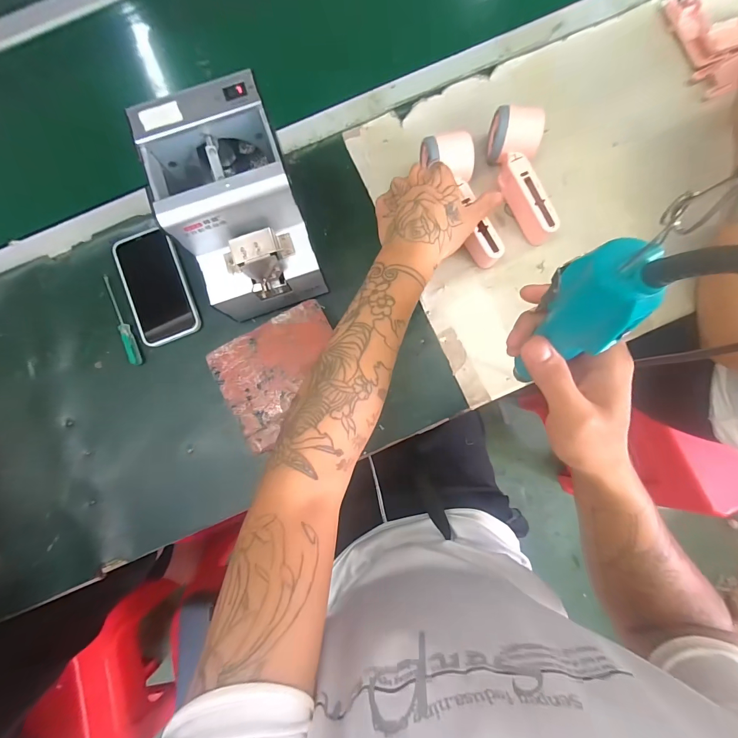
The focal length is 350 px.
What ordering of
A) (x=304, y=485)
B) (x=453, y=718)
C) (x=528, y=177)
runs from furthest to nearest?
(x=528, y=177), (x=304, y=485), (x=453, y=718)

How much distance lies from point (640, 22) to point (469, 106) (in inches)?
10.14

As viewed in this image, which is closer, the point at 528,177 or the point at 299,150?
the point at 528,177

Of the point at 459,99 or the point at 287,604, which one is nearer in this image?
the point at 287,604

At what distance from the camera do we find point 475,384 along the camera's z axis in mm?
426

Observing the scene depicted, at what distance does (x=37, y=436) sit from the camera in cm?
42.4

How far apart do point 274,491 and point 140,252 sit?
1.291 feet

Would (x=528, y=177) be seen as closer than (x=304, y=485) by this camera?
No

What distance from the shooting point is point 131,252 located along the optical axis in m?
0.459

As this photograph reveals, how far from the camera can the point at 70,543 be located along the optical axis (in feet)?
1.390

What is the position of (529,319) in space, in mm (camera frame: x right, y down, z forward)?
(124, -38, 268)

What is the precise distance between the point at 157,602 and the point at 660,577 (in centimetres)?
88.4

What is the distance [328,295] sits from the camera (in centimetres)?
44.5

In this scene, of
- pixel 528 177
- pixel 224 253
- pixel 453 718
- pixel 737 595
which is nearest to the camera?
pixel 453 718

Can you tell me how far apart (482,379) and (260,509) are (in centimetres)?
29.0

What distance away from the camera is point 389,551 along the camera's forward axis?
1.511ft

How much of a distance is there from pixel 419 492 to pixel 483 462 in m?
0.141

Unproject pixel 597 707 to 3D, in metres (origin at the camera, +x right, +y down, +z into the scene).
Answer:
(0.138, 0.204, 0.209)

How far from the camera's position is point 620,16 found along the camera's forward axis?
1.520ft

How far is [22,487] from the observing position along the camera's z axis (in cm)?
42.4

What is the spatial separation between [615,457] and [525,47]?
1.785 feet

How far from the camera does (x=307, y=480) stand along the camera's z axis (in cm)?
28.7

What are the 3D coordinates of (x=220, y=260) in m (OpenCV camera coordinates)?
(-0.158, -0.116, 0.369)
